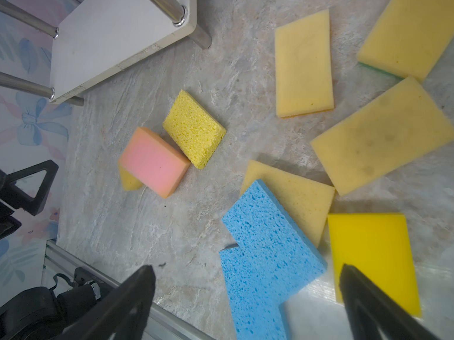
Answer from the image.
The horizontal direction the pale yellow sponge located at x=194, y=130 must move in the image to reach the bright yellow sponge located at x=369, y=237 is right.
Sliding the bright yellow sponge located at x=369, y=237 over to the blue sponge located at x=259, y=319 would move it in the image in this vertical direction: down.
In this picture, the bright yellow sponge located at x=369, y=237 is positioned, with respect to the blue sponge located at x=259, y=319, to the right.
